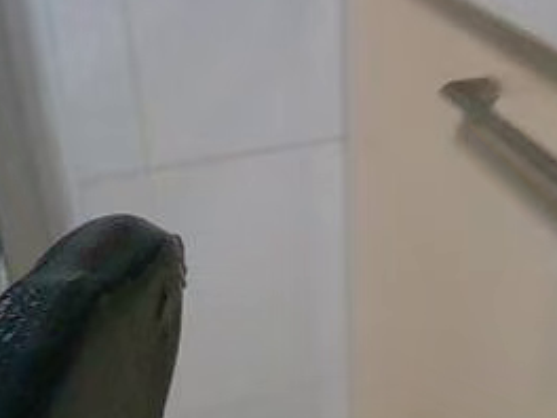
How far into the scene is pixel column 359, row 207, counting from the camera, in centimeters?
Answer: Somewhere near 79.0 centimeters.
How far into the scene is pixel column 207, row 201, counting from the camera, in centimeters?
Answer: Somewhere near 77.8 centimeters.
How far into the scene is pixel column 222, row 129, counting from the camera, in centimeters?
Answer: Somewhere near 74.9 centimeters.
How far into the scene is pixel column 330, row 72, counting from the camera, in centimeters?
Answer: Somewhere near 74.6 centimeters.
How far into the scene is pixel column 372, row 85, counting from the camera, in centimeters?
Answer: Somewhere near 68.9 centimeters.
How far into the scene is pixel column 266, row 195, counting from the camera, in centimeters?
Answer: Somewhere near 78.9 centimeters.
